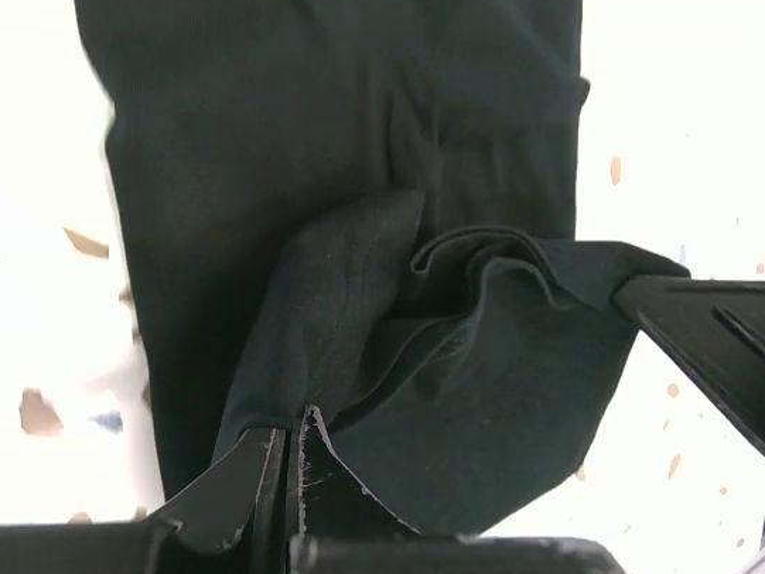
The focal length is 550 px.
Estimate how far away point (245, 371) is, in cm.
17.0
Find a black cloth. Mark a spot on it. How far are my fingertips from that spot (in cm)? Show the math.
Where the fingertips would meet: pixel (291, 415), depth ≈ 14.8 cm
Black cloth: pixel (371, 136), depth ≈ 22.1 cm
Ahead = object depth - fingertip depth = 22.1 - 14.8 = 7.3 cm
Right of the fingertips ≈ 2.8 cm
Down from the fingertips ≈ -10.0 cm
Distance = sqrt(ahead^2 + right^2 + down^2) = sqrt(7.3^2 + 2.8^2 + (-10.0)^2) = 12.7 cm
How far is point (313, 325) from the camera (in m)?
0.179
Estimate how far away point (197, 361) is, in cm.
20.0
